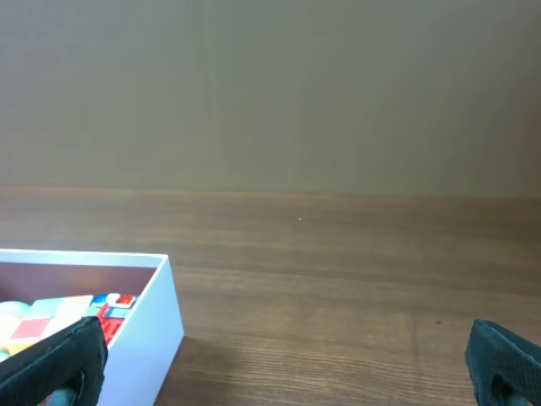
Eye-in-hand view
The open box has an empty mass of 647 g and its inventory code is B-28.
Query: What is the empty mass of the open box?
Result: The empty mass of the open box is 647 g.
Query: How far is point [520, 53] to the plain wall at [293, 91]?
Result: 32.5 centimetres
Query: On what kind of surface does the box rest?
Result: A brown wooden surface.
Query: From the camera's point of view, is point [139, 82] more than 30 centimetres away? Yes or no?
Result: Yes
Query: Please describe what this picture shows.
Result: The picture shows an open box holding several colourful items on a wooden surface before a plain wall, with two dark gripper fingers visible at the lower edges.
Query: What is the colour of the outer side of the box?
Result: The outer side of the box is white.
